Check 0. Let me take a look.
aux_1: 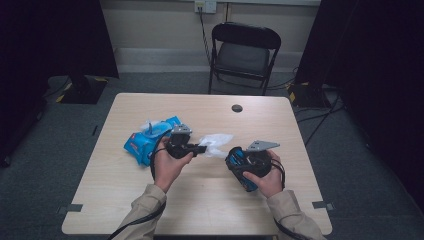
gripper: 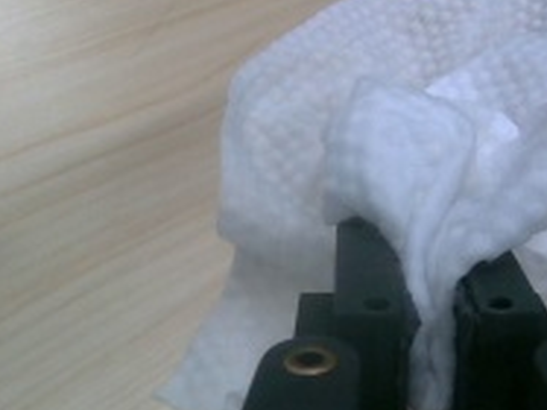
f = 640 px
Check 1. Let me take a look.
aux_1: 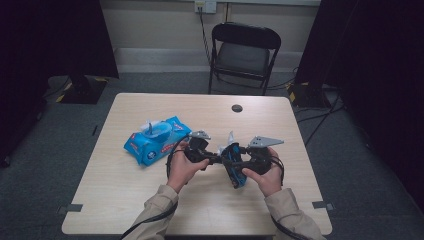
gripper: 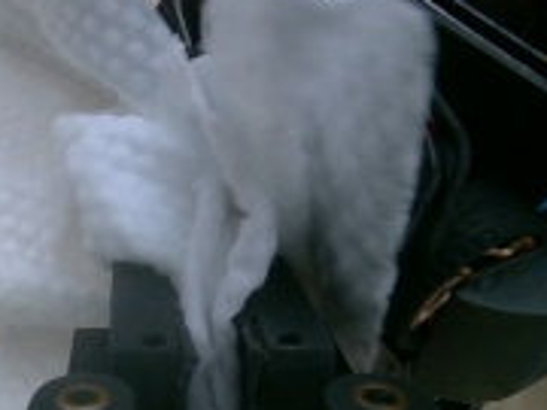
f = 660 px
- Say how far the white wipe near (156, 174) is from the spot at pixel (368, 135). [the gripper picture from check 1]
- Around 0.032 m
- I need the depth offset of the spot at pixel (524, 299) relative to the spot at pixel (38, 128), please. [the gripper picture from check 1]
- Around -0.035 m
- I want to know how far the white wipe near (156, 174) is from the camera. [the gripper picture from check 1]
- Around 0.100 m
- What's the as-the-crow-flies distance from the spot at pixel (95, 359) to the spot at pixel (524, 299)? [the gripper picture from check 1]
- Around 0.051 m
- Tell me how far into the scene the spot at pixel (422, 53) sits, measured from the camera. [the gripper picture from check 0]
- Around 0.117 m
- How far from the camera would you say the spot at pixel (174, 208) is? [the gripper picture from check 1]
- Around 0.098 m
